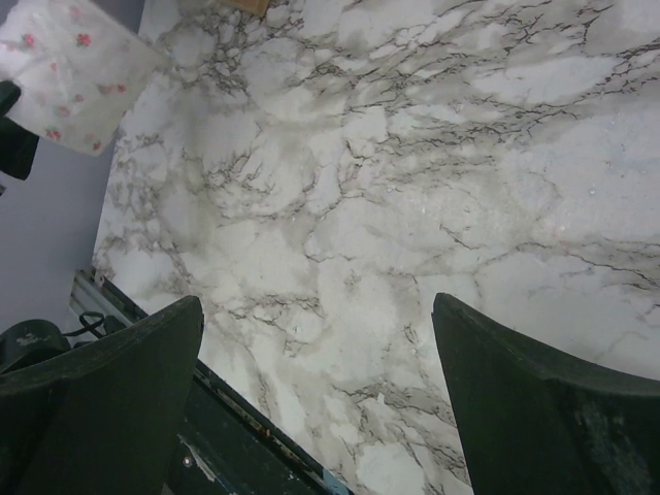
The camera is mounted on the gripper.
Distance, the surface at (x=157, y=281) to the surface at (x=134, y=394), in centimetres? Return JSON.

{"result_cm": 46.0}

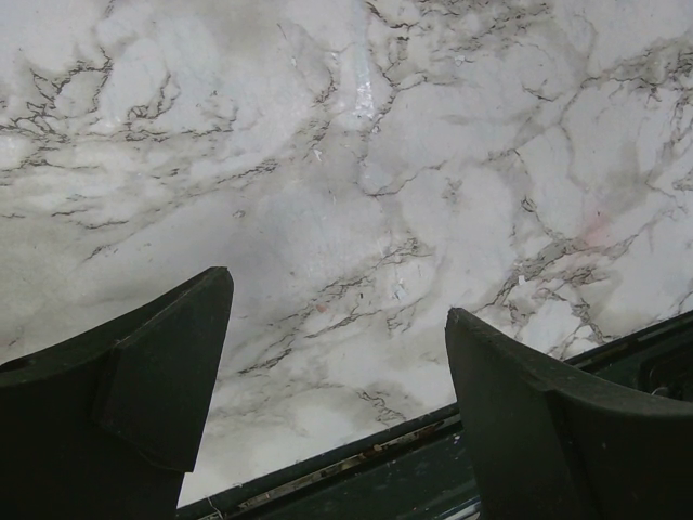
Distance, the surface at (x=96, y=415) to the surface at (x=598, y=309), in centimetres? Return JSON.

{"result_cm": 34.6}

